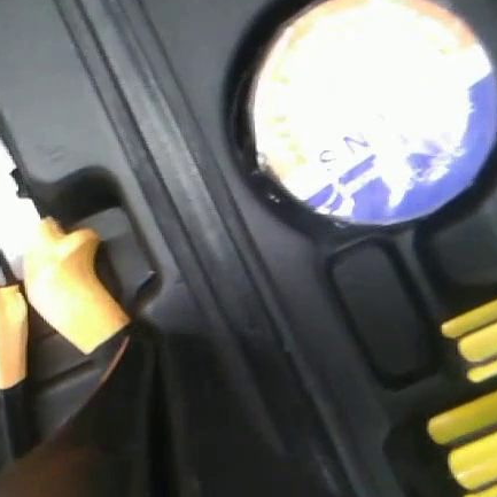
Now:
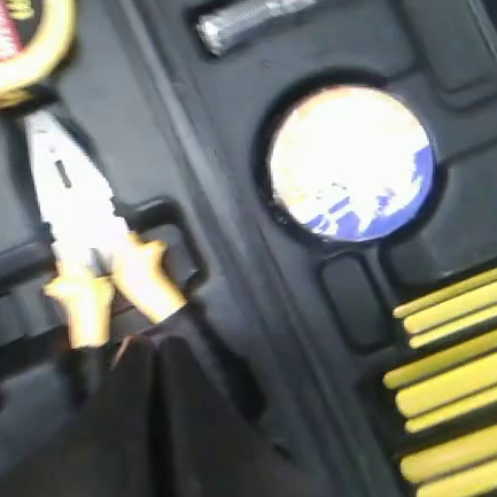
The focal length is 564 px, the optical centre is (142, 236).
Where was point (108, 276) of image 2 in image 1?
[17, 285]
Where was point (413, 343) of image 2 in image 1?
[473, 377]
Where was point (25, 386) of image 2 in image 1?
out of view
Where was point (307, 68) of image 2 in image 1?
out of view
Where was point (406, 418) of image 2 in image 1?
[466, 490]
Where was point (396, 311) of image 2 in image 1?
[446, 327]
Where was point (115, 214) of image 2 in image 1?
[19, 194]
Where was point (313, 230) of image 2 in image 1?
[319, 209]
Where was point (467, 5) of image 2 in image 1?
out of view
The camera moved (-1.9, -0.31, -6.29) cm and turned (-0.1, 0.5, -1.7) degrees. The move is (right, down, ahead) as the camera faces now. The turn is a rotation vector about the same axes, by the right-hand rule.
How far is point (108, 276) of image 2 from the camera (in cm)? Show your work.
In image 1: (17, 285)
Lens distortion: small
With the camera's turn undone = (17, 285) rotated by (0.1, -0.5, 1.7) degrees = (10, 280)
Shift in x = 10 − 108 = -98 px
Pixels from centre = 10 − 142 = -132 px
Depth = (focal length × move right − pixels from centre × move ahead) ÷ shift = (564 × (-1.9) − (-132) × (-6.29)) ÷ (-98) = (-1071.6 − 830.28) ÷ (-98) = -1901.88 ÷ (-98) = 19.4 cm
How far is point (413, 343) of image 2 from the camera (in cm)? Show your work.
In image 1: (473, 377)
Lens distortion: small
With the camera's turn undone = (473, 377) rotated by (0.1, -0.5, 1.7) degrees = (462, 385)
Shift in x = 462 − 413 = 49 px
Pixels from centre = 462 − 142 = 320 px
Depth = (focal length × move right − pixels from centre × move ahead) ÷ shift = (564 × (-1.9) − 320 × (-6.29)) ÷ 49 = (-1071.6 − (-2012.8)) ÷ 49 = 941.2 ÷ 49 = 19.2 cm
